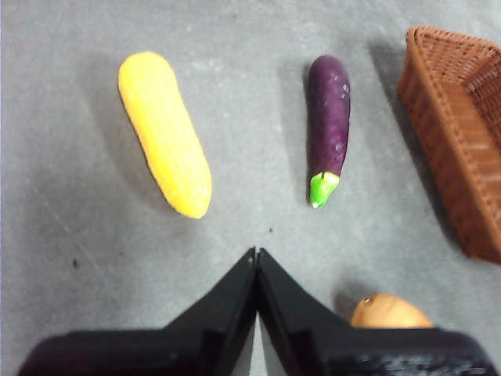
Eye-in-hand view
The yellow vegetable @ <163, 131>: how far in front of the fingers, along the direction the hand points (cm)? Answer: 13.9 cm.
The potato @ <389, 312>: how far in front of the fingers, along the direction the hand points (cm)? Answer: 9.2 cm.
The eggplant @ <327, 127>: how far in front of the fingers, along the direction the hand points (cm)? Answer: 21.7 cm.
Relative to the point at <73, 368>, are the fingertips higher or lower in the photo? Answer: Higher.
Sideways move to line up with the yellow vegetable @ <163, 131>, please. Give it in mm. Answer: Left by 67 mm.
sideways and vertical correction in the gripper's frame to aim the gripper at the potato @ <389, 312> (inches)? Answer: Right by 3.7 in, down by 3.9 in.
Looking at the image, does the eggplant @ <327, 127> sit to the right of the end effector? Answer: Yes.
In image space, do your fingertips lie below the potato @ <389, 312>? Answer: No.
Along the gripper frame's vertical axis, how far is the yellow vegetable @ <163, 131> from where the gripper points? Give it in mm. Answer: Up by 20 mm.
